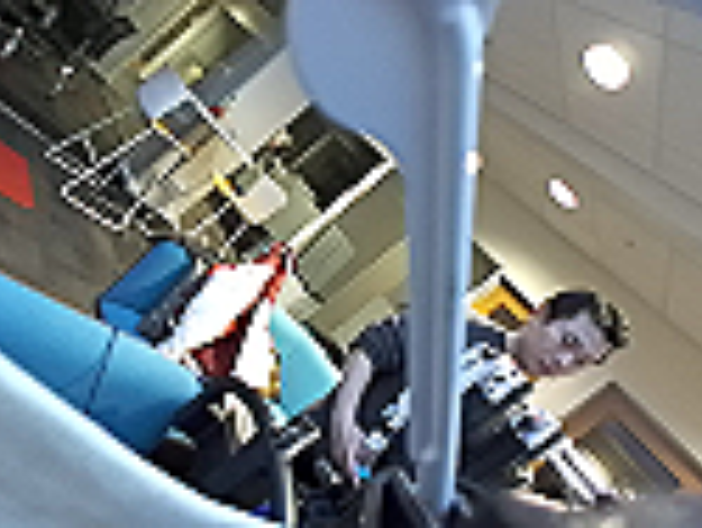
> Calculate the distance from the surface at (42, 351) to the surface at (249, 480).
~43.0 cm.
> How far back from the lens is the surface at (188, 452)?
~105.1 cm.
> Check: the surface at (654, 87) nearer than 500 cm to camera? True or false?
True.
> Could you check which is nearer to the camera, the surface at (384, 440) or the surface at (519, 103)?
The surface at (384, 440).
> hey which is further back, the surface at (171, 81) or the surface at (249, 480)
The surface at (171, 81).
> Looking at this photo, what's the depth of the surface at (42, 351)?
~85.1 cm.
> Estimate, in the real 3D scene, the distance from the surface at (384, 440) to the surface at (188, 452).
~42.8 cm.
